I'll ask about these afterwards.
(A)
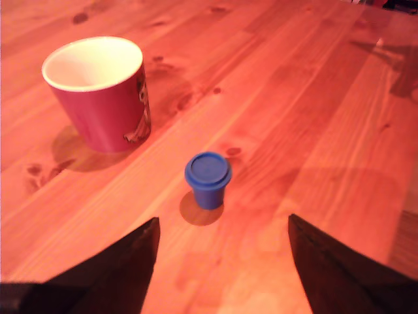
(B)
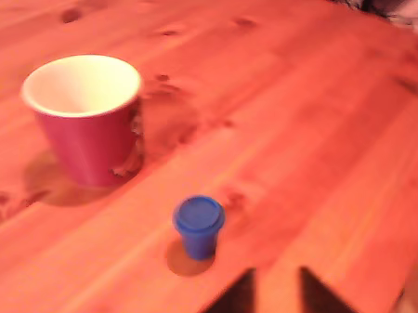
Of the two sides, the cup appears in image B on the left.
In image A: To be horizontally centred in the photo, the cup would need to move right.
